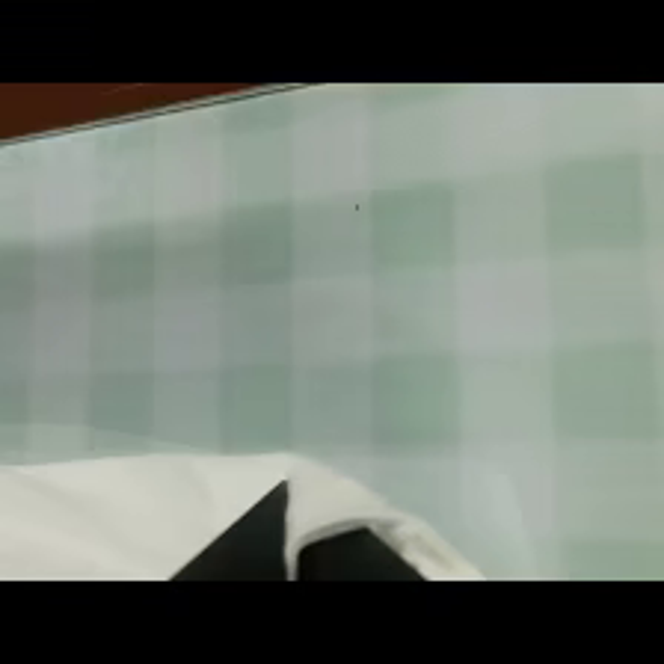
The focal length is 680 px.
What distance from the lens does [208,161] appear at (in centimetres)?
36.3

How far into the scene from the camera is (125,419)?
36.7 cm

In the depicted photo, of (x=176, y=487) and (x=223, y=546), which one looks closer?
(x=223, y=546)

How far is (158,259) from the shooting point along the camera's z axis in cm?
37.0

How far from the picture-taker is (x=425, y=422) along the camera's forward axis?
31.5 centimetres

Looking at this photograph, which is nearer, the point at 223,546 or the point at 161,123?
the point at 223,546

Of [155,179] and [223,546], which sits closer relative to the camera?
[223,546]

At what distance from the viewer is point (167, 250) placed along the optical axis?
0.37 metres

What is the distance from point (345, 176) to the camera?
1.109ft

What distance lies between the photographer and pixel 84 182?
0.39m

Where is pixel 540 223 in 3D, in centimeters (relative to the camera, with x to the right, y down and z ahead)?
(11.4, -6.5, 30.6)

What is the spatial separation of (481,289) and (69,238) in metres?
0.23

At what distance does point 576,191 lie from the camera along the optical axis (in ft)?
0.99

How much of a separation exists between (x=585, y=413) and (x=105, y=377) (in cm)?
24.3

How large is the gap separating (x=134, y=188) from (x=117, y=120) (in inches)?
1.71

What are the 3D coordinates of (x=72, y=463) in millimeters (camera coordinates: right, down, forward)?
(-119, 52, 375)

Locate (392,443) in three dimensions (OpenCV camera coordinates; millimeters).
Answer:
(49, 35, 319)

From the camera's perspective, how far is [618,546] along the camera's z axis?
0.28 metres

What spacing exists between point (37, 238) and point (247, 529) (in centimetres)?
29.9

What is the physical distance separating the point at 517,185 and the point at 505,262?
0.04m

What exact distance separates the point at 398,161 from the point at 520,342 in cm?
10.5
